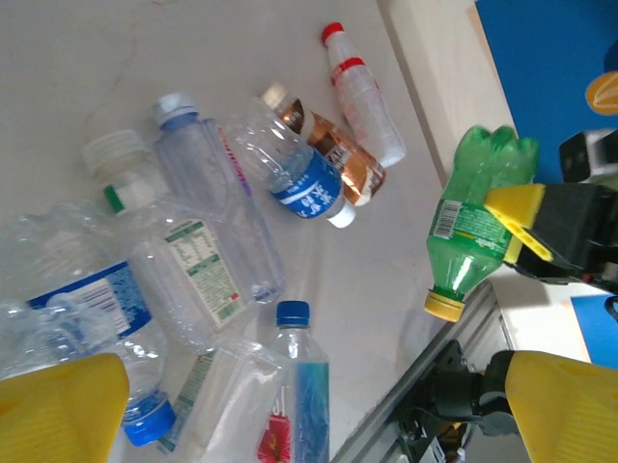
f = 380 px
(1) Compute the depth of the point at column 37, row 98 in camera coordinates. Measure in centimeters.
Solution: 26.4 centimeters.
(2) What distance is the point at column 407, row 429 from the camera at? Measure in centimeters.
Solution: 45.4 centimeters.
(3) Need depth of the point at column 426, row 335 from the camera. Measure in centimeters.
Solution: 54.3 centimeters.
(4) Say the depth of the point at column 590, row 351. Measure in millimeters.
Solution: 668 millimeters.
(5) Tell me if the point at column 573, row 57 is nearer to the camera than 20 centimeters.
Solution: No.
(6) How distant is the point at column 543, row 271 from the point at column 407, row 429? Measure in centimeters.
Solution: 25.8 centimeters.
